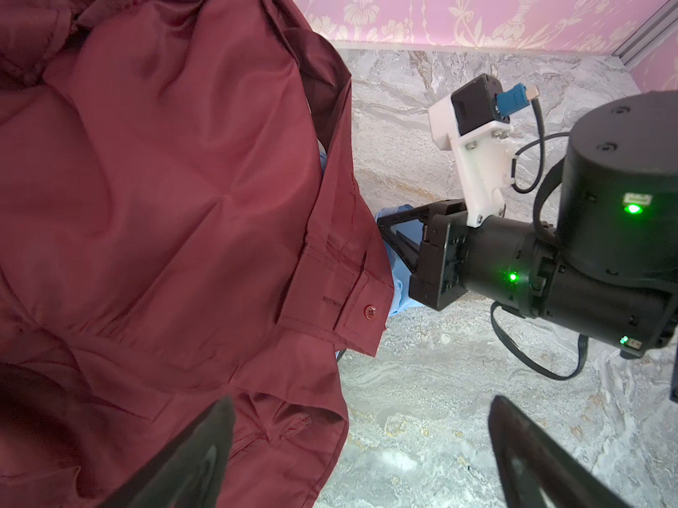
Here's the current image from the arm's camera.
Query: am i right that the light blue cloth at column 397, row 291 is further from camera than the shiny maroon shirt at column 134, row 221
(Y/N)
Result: Y
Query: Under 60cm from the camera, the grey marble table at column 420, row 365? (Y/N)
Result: Y
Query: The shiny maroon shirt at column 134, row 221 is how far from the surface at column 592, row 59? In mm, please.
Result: Roughly 776mm.
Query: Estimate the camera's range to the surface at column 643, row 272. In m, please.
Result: Maybe 0.125m.
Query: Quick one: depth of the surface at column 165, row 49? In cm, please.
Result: The surface at column 165, row 49 sits about 18.4cm away.
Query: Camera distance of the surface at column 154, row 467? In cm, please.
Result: 6.8cm or so.
